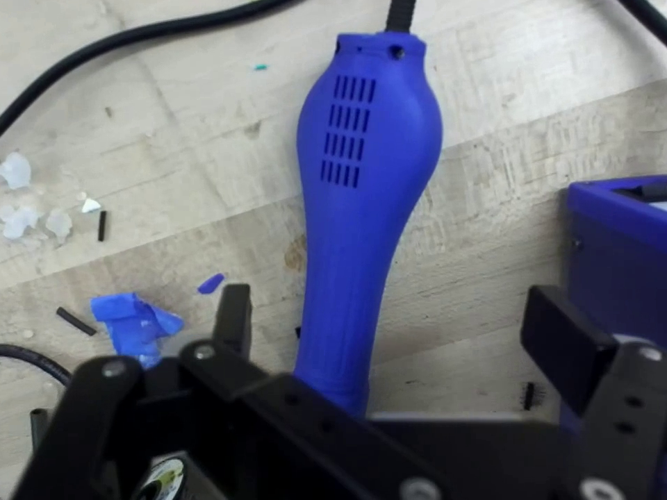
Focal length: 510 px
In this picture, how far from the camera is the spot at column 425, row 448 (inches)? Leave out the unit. 3.5
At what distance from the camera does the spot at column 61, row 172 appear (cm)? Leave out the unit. 21.6
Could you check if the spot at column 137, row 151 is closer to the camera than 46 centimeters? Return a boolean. true
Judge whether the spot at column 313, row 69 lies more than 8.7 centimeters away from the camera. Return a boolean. true
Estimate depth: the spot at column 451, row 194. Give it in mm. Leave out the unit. 231
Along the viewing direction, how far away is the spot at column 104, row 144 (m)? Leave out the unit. 0.214
